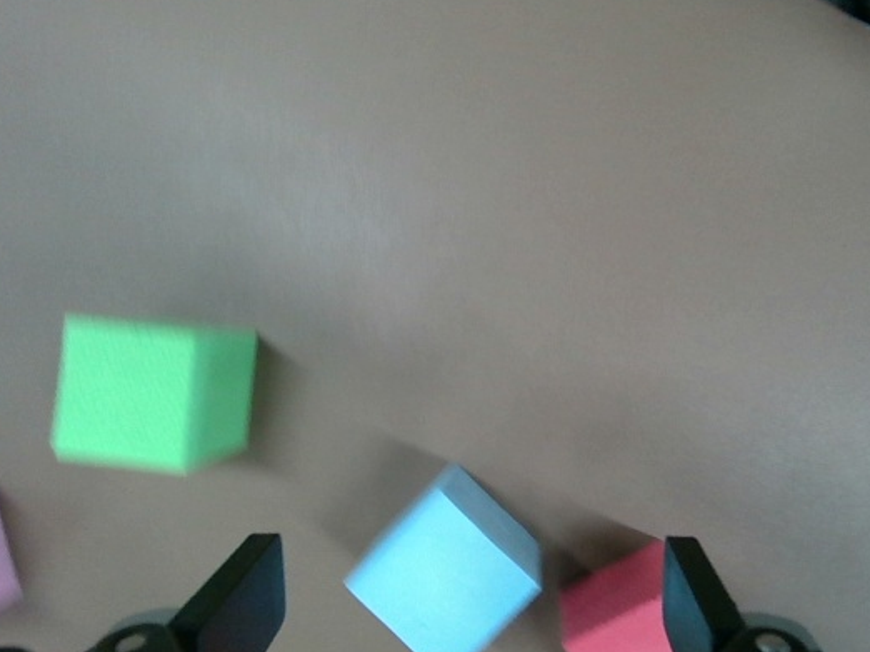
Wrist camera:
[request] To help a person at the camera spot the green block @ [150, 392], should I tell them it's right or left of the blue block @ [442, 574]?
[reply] left
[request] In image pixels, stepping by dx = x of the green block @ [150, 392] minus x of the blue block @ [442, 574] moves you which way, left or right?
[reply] left
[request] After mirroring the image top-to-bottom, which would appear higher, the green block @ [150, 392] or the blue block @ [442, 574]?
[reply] the blue block
